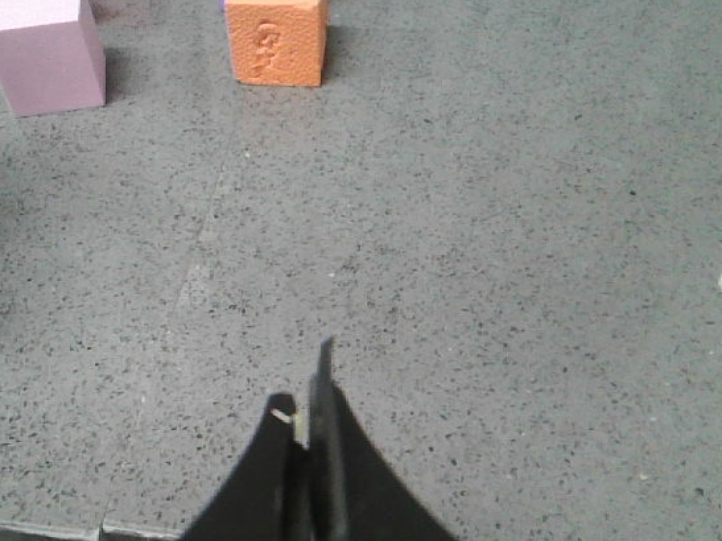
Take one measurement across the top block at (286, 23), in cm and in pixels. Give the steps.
Actual size: about 6.3 cm
Opposite edges: (227, 23), (325, 23)
Apparent size = 325 - 227 = 98 px
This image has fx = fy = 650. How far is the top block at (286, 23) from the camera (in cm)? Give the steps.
Distance = focal length * actual size / apparent size = 650 * 6.3 / 98 = 41.8 cm
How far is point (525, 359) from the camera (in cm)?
30.0
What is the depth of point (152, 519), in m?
0.26
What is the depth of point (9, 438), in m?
0.28
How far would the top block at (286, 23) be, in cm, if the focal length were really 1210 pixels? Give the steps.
Distance = focal length * actual size / apparent size = 1210 * 6.3 / 98 = 77.8 cm
